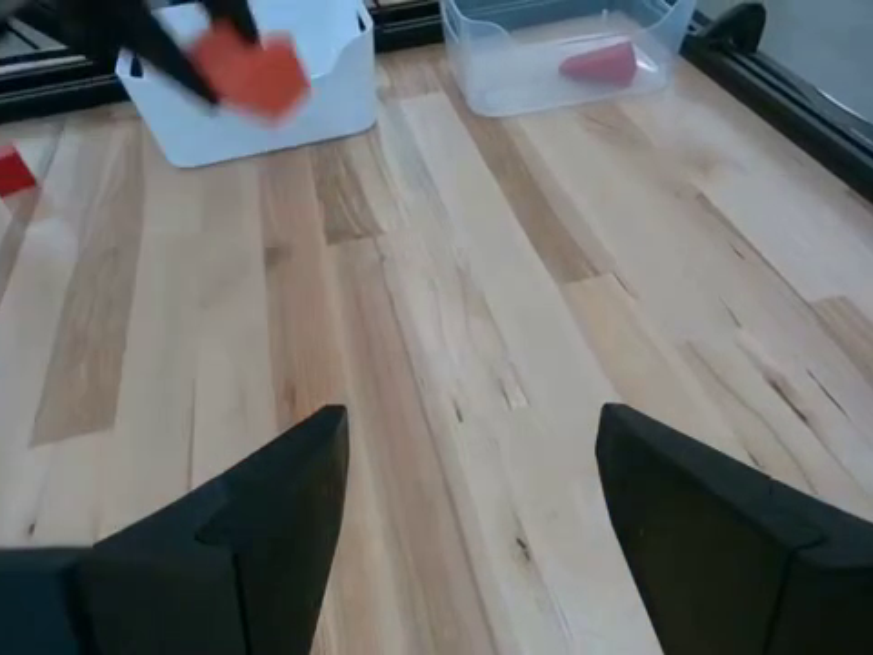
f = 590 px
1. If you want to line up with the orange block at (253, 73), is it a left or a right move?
left
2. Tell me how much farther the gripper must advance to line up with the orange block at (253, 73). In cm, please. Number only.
22.0
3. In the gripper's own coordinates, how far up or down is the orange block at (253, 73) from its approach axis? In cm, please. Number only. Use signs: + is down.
-7.4
